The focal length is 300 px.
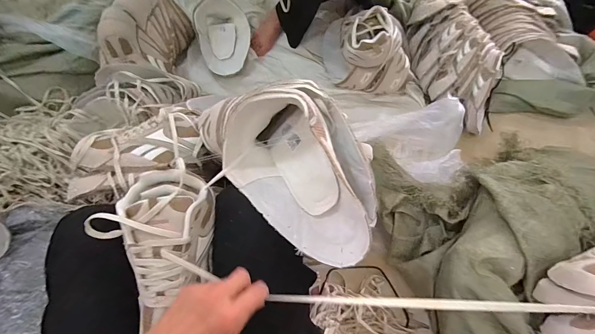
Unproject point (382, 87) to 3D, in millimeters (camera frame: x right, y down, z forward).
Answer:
(261, -245, 908)

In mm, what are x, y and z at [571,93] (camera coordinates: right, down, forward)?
(817, -220, 885)

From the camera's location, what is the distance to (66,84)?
2.679 ft

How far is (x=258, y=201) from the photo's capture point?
393 millimetres

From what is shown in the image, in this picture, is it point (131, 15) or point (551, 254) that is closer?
point (551, 254)

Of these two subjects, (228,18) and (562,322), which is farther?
(228,18)

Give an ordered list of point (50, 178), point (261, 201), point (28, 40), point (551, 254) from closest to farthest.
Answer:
point (261, 201) < point (551, 254) < point (50, 178) < point (28, 40)

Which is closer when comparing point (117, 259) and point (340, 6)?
point (117, 259)

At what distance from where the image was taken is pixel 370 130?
0.85 meters

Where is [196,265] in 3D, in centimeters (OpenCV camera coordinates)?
(-12.9, 12.5, 37.6)

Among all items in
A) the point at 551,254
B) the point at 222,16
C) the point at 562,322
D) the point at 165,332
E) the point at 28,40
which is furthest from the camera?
the point at 222,16

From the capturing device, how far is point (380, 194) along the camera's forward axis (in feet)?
2.63

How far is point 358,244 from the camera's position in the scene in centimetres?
35.6

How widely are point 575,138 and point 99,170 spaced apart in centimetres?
132.0

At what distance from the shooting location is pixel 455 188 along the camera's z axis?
0.73m

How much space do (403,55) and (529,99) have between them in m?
0.45

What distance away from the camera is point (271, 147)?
0.46 metres

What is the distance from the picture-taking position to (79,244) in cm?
40.5

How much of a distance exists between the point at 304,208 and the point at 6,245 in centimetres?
65.4

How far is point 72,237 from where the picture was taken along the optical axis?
0.40 metres

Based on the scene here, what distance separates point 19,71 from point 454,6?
50.32 inches

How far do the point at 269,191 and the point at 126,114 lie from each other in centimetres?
50.4
